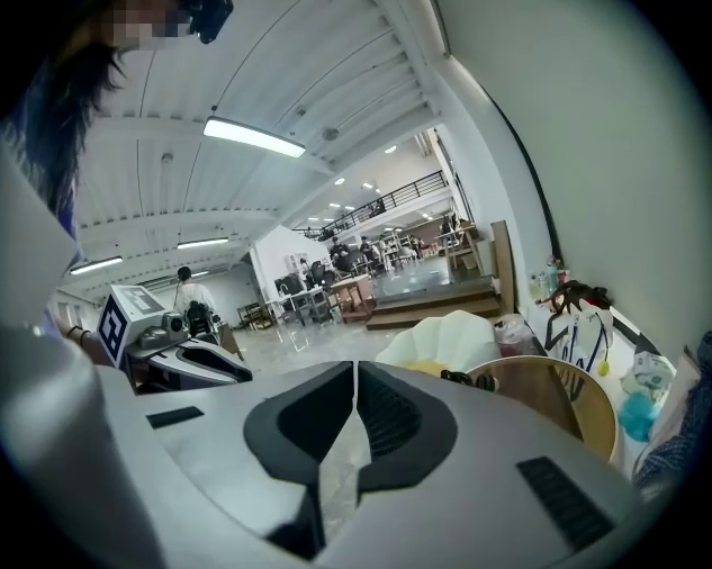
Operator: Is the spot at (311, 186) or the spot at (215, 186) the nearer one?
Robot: spot at (215, 186)
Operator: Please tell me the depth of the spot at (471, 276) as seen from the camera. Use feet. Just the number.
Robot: 8.0
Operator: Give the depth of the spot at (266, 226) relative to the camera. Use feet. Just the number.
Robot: 13.8
